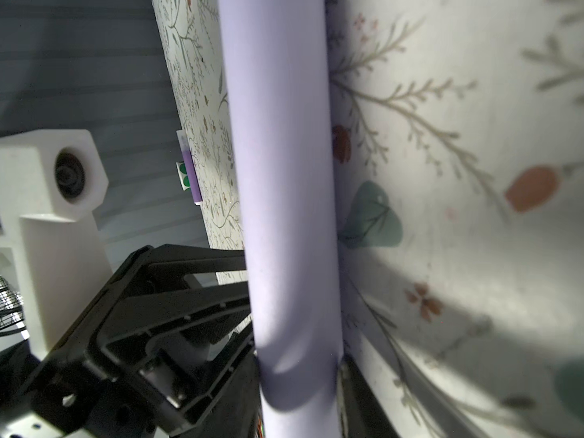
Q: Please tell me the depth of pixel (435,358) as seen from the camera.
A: 70 mm
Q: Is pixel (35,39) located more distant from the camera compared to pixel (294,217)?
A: Yes
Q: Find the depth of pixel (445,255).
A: 59 mm
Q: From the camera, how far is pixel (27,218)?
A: 110 mm
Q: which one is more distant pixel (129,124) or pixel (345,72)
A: Pixel (129,124)
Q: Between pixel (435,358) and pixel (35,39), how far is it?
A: 685 mm
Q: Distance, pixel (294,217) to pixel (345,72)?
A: 40 mm
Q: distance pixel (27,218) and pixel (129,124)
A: 525 mm
